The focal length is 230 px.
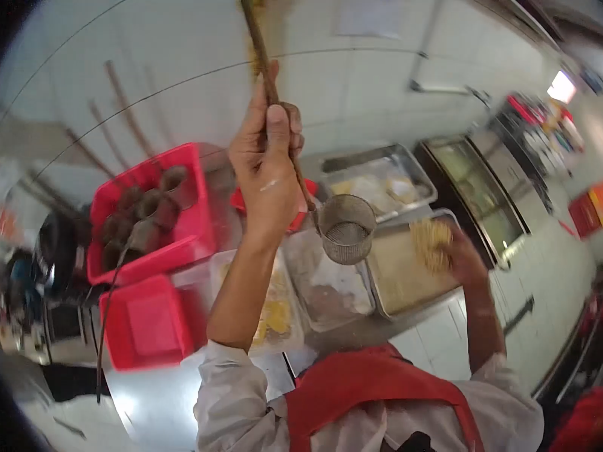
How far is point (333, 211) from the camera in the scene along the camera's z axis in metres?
0.471

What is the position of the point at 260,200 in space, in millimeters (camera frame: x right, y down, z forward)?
(-37, -22, 207)

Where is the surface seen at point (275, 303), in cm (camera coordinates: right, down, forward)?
(-6.1, 17.7, 50.7)

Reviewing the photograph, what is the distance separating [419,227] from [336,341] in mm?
370

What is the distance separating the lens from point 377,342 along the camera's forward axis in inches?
23.12

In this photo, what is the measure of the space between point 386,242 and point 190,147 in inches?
24.07

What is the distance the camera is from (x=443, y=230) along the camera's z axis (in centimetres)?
36.2

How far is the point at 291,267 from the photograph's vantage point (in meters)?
0.554

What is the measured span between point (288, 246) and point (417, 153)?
1.832m

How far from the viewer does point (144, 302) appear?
0.508 m

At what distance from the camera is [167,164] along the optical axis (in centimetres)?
58.3

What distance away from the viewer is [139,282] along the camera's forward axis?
0.511 meters

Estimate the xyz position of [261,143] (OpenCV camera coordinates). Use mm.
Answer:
(-37, -75, 200)

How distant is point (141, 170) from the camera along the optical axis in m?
0.563

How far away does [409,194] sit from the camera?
2.152 feet
